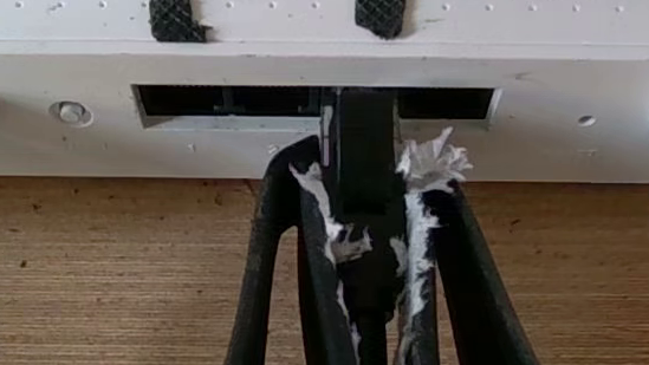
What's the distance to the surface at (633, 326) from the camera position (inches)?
5.1 in
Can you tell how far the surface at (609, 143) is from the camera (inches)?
5.0 in
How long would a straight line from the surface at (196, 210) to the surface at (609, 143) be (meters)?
0.070 m
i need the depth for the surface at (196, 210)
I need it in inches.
5.3 in
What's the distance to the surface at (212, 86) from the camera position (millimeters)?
118 mm
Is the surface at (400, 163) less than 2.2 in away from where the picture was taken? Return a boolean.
False
